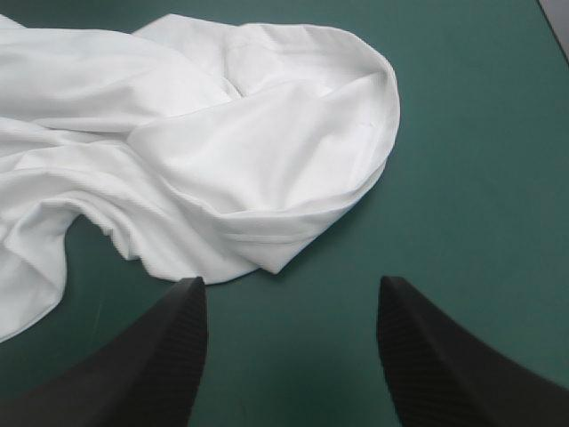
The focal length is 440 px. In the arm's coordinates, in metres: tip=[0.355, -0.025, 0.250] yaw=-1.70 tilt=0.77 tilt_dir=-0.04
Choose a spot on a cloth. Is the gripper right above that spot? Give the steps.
Cloth: pixel (212, 142)
Going straight down, the gripper lands at: (305, 350)
Gap right in the picture ≈ -0.066 m
Gap up in the picture ≈ 0.137 m
Picture right, in the arm's axes = (cos(yaw), sin(yaw)) = (cos(-1.70), sin(-1.70)) = (-0.129, -0.992)
Picture up, in the arm's axes = (-sin(yaw), cos(yaw)) = (0.992, -0.129)
Move = gap right × picture right + gap up × picture up = -0.066 × (-0.129, -0.992) + 0.137 × (0.992, -0.129) = (0.144, 0.048) m
New position = tip + move = (0.355, -0.025) + (0.144, 0.048) = (0.499, 0.023) m
Distance to move = √(0.144² + 0.048²) = 0.152 m
Lined up (within 0.02 m)? 0.152 ≥ 0.02, so no
